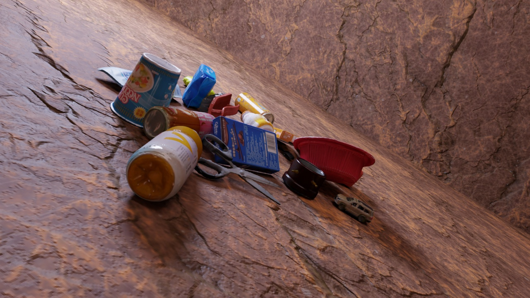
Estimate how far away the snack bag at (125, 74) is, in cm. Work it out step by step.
Opposite edges: (97, 70), (180, 89)
Actual size across the line of sight ~ 18.5 cm
Size in the image = sqrt((180 - 97)**2 + (89 - 70)**2) = 85 px
Focal length ~ 380 px
Distance from the camera = focal length * actual size / size in the image = 380 * 18.5 / 85 = 82.7 cm
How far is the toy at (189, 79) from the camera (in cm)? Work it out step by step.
Opposite edges: (182, 79), (214, 91)
Actual size across the line of sight ~ 9.9 cm
Size in the image = sqrt((214 - 182)**2 + (91 - 79)**2) = 34 px
Distance from the camera = focal length * actual size / size in the image = 380 * 9.9 / 34 = 110.6 cm
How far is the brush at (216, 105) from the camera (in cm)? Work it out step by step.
Opposite edges: (199, 111), (238, 105)
Actual size across the line of sight ~ 9.8 cm
Size in the image = sqrt((238 - 199)**2 + (111 - 105)**2) = 39 px
Distance from the camera = focal length * actual size / size in the image = 380 * 9.8 / 39 = 95.5 cm
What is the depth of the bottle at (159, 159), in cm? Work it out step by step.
Opposite edges: (131, 189), (200, 138)
Actual size across the line of sight ~ 11.7 cm
Size in the image = sqrt((200 - 131)**2 + (189 - 138)**2) = 86 px
Distance from the camera = focal length * actual size / size in the image = 380 * 11.7 / 86 = 51.7 cm
